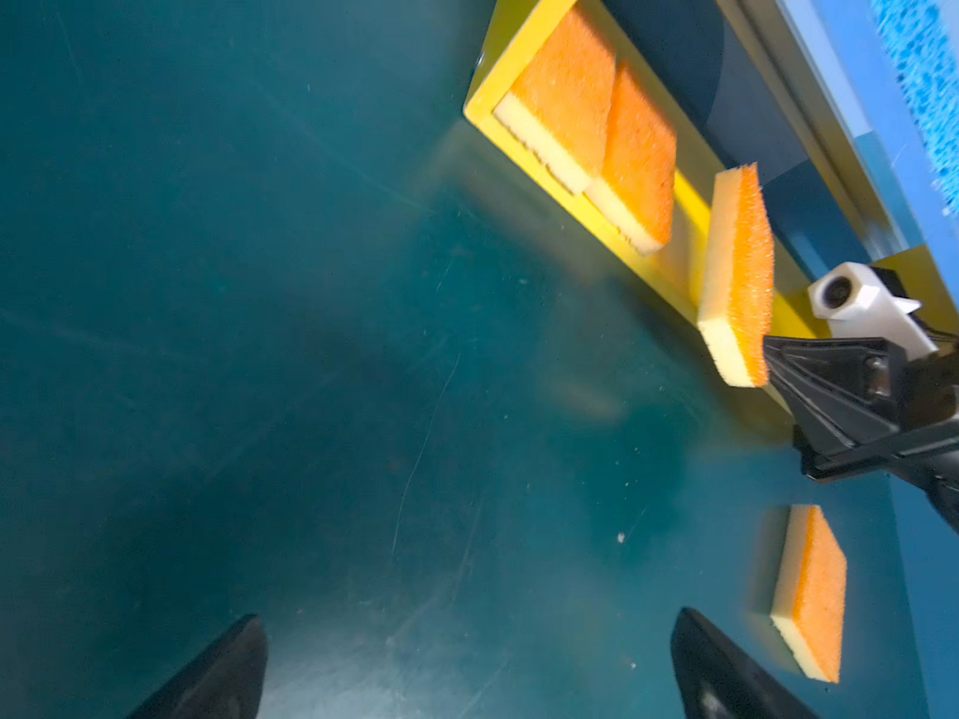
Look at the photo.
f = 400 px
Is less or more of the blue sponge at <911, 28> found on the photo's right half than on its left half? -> More.
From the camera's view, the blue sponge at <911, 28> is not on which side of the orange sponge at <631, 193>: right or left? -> Left.
